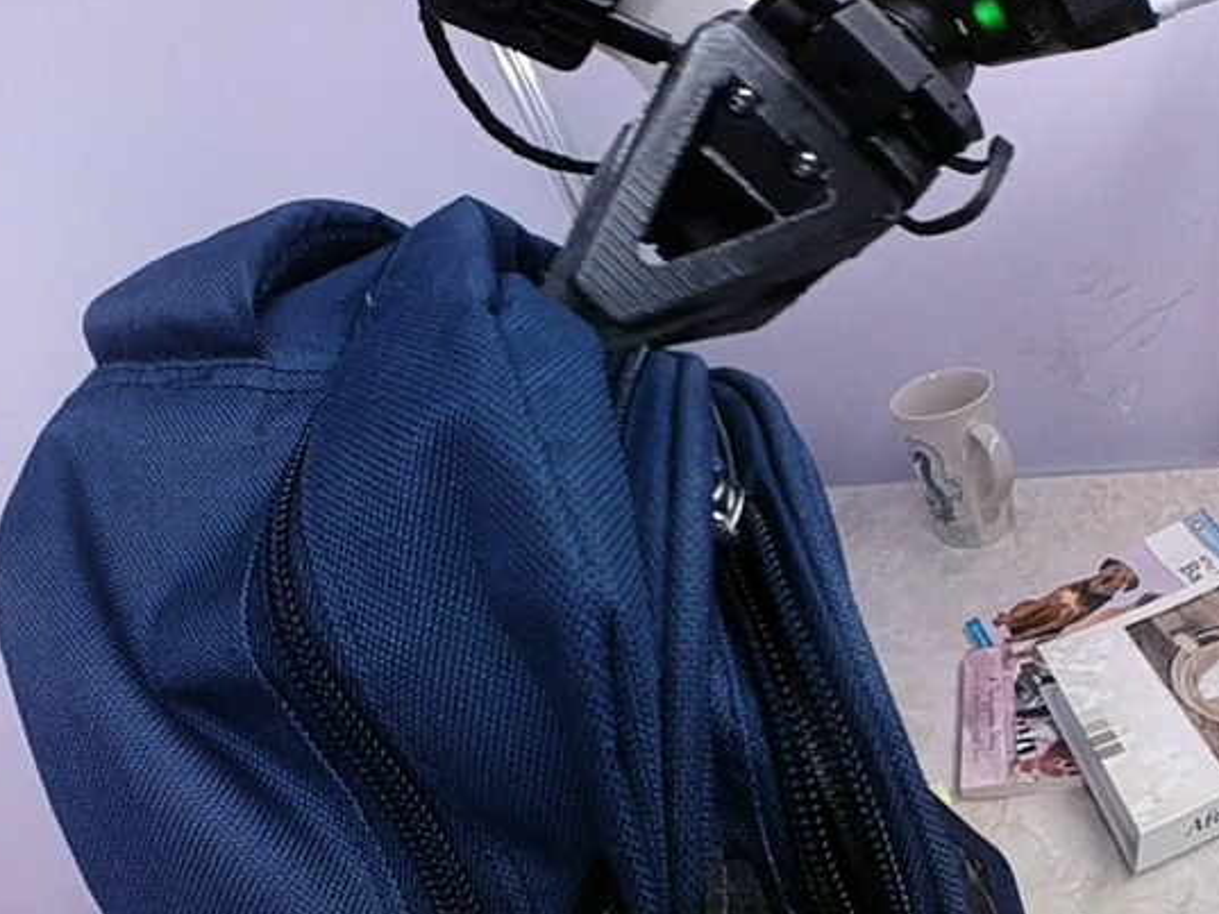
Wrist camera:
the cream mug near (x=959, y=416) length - 15.8 centimetres.
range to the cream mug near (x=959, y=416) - 60.7 centimetres.
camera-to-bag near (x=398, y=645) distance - 8.9 centimetres.
